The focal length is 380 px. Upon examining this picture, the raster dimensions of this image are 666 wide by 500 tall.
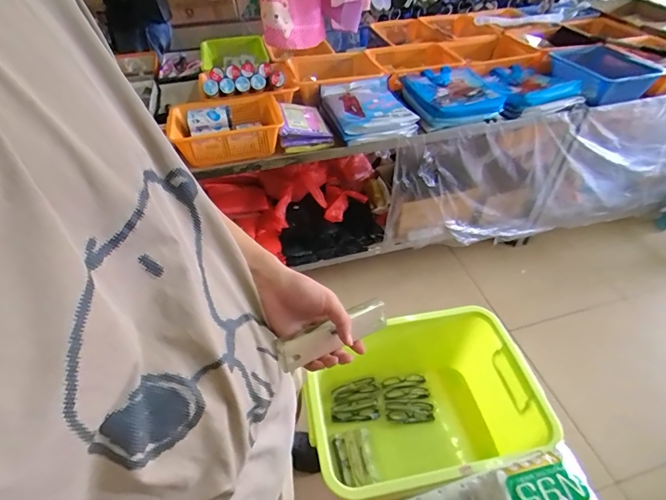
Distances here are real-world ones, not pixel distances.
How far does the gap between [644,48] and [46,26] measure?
227.7 cm

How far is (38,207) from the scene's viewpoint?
205mm

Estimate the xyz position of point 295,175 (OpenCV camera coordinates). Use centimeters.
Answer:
(-17.5, -34.8, 177.7)

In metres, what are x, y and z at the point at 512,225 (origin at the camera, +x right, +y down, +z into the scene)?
(0.916, -0.125, 1.930)

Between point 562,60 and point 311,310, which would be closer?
point 311,310

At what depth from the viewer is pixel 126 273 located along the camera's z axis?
283mm

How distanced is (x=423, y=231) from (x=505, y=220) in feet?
1.338

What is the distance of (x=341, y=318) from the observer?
45.6cm

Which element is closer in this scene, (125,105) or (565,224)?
(125,105)

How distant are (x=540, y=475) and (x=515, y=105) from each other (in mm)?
1312

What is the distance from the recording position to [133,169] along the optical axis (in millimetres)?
277

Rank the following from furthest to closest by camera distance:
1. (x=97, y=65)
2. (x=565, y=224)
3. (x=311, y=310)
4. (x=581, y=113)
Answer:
(x=565, y=224) > (x=581, y=113) > (x=311, y=310) > (x=97, y=65)

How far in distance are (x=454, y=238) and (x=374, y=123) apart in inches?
30.75

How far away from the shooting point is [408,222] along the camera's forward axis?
6.103 feet

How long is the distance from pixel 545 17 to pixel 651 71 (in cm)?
76.6

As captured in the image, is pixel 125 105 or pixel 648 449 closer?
pixel 125 105

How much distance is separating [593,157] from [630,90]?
311 millimetres

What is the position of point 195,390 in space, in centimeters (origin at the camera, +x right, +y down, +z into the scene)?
(-12.3, 12.6, 33.8)

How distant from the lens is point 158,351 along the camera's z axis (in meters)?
0.315

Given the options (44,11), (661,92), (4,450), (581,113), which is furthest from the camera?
(661,92)

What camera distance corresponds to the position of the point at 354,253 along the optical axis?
1728 mm

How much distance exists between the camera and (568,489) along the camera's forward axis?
1.663 ft
